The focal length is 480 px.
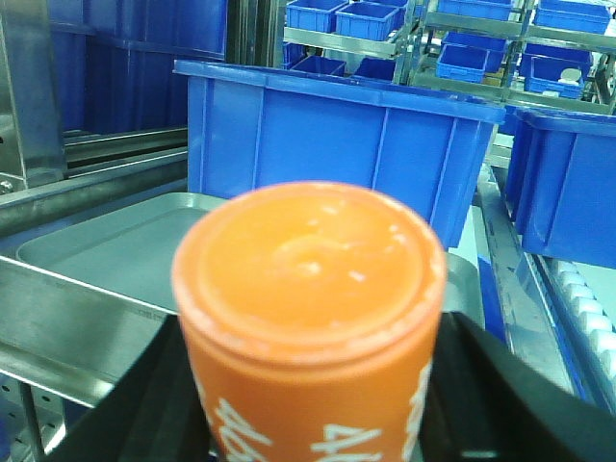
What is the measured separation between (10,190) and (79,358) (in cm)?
22.8

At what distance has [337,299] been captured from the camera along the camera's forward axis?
0.075 m

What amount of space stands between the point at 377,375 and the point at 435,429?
24mm

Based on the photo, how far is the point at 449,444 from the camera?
78mm

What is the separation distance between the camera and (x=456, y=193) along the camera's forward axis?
491mm

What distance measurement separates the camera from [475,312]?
41.5 centimetres

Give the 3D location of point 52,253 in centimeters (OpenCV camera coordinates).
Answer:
(-20.8, 3.1, 38.9)

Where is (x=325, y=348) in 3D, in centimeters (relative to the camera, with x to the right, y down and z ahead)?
(0.2, 1.9, 6.9)

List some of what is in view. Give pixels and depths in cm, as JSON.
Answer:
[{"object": "shallow silver tray", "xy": [107, 242], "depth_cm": 43.8}, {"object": "orange capacitor", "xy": [310, 290], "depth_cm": 7.7}]

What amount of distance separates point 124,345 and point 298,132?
0.293m

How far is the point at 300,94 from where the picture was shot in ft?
1.646

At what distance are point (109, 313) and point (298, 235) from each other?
26.3cm

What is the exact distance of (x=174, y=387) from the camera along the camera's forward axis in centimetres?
8.5

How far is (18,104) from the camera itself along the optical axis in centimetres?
43.8

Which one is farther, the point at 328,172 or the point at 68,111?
the point at 68,111

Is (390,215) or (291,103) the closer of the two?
(390,215)

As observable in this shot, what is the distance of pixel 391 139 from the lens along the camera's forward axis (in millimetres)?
493
